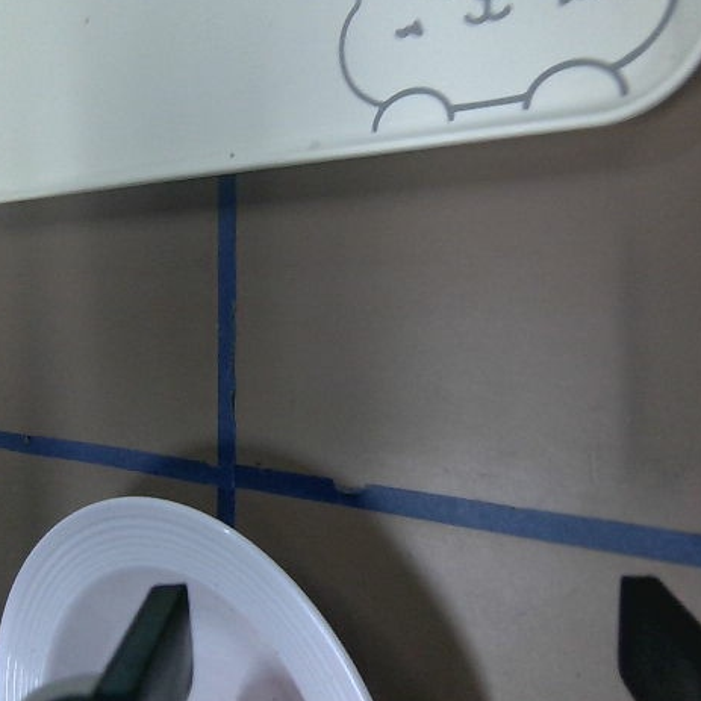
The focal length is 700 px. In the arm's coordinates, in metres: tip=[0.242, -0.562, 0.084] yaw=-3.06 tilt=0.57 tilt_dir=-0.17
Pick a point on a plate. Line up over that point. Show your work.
Plate: pixel (84, 85)
Going straight down, the gripper lands at: (522, 527)
Offset right in the image ≈ -0.202 m
Offset up in the image ≈ 0.190 m
Image right, in the arm's axes = (cos(yaw), sin(yaw)) = (cos(-3.06), sin(-3.06)) = (-0.997, -0.082)
Image up, in the arm's axes = (-sin(yaw), cos(yaw)) = (0.082, -0.997)
Move = offset right · image right + offset up · image up = -0.202 · (-0.997, -0.082) + 0.190 · (0.082, -0.997) = (0.217, -0.173) m
Target = tip + move = (0.242, -0.562) + (0.217, -0.173) = (0.459, -0.735) m
Distance to move = √(0.217² + (-0.173)²) = 0.278 m
Lined up already (within 0.02 m)? 0.278 ≥ 0.02, so no
